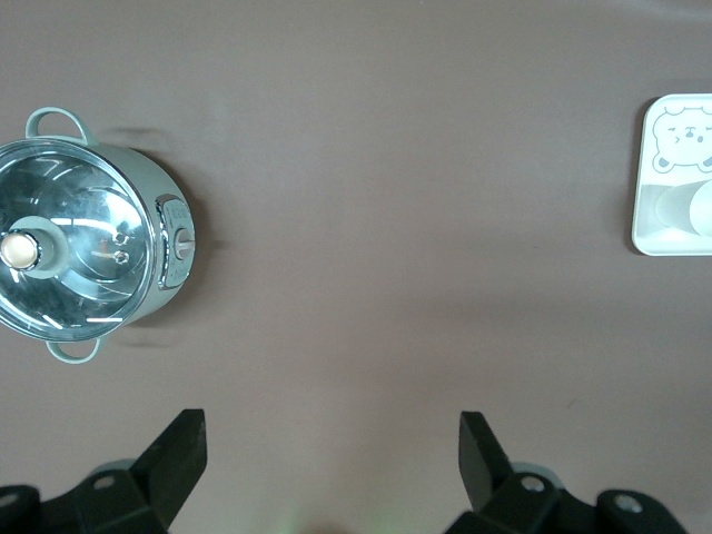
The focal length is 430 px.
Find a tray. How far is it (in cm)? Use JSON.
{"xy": [651, 228], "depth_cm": 61.6}
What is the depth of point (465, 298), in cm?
64.6
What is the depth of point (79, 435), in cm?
69.7
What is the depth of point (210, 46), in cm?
58.6
